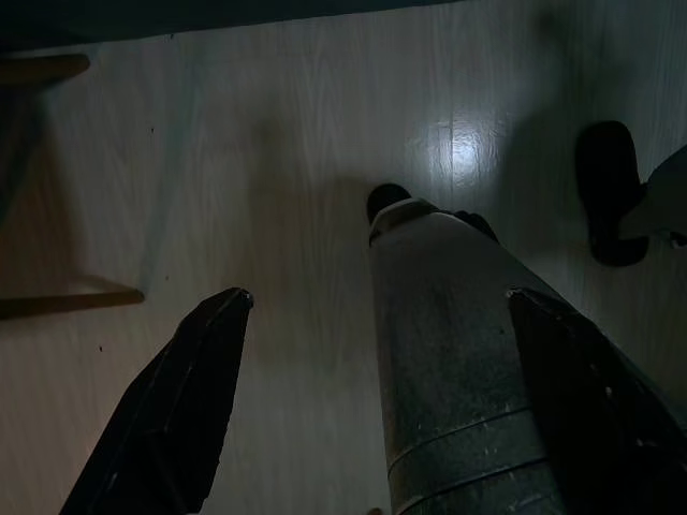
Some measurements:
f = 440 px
Input: If I drew a straight line from pixel (603, 310) to the floor seen at (302, 161), how long would it be?
A) 10 inches B) 6 inches C) 18 inches
Output: C
Input: What's the camera's distance to the floor seen at (302, 161)?
A) 46 inches B) 22 inches
Output: B
Input: If you measured straight from pixel (106, 354) to pixel (557, 143) with a ruler, what would you get?
A) 19 inches B) 28 inches
Output: B
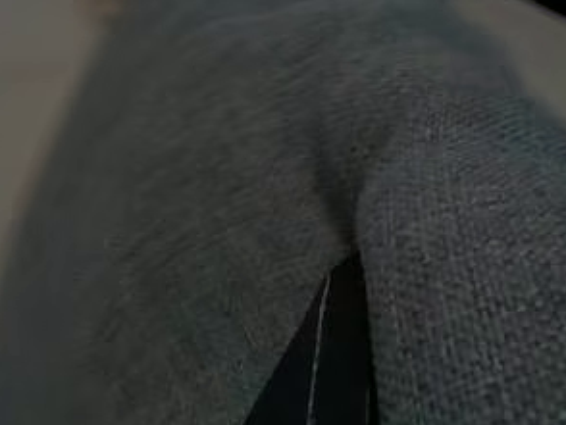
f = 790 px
Input: If I drew a straight line from pixel (239, 212) to pixel (561, 241), how long would it be?
A) 5 inches B) 2 inches
Output: B
Input: What's the camera's distance to the grey fabric seen at (345, 152)?
A) 4 inches B) 7 inches C) 21 inches D) 12 inches
Output: A
Input: If you measured straight from pixel (176, 360) to pixel (493, 281) with a ruler, what would you get?
A) 2 inches B) 14 inches C) 7 inches D) 4 inches
Output: A
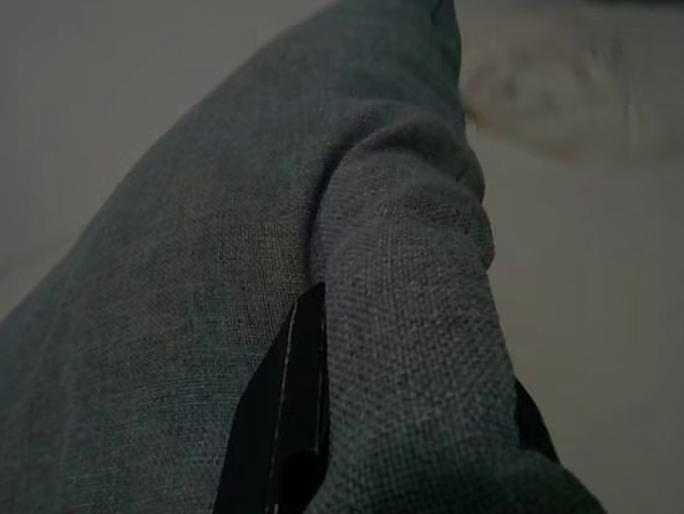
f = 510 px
Input: If I drew a straight line from pixel (150, 306) to pixel (188, 487), how long would it be?
A) 2 inches B) 12 inches C) 3 inches D) 7 inches
Output: A
Input: What's the camera's distance to pixel (150, 306)?
A) 7 inches B) 3 inches C) 10 inches D) 5 inches
Output: D
Input: If you measured straight from the pillow seen at (249, 231) to pixel (322, 513) with a ruler, what would you get?
A) 3 inches B) 1 inch C) 6 inches D) 13 inches
Output: A
